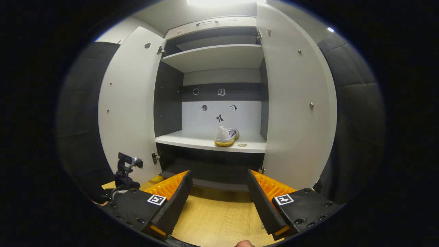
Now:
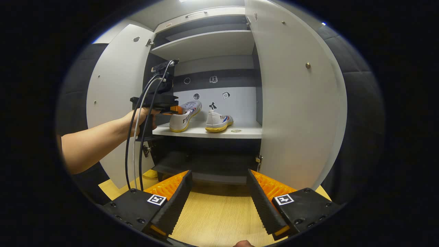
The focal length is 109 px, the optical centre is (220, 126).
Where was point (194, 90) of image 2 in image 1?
[202, 102]
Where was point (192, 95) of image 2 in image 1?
[201, 106]
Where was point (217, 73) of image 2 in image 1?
[226, 85]
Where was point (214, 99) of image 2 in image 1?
[221, 111]
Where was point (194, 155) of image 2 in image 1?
[200, 164]
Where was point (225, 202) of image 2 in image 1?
[227, 208]
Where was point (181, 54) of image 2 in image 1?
[191, 64]
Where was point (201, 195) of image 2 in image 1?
[205, 201]
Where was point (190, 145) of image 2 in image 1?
[196, 153]
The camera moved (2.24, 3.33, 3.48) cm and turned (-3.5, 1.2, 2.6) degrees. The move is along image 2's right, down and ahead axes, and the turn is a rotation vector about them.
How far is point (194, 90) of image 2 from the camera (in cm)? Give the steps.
In image 1: (202, 102)
Lens distortion: too large to triangulate
Estimated depth ≈ 58.4 cm
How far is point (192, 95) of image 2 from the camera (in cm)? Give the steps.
In image 1: (201, 106)
Lens distortion: too large to triangulate
Estimated depth ≈ 59.1 cm
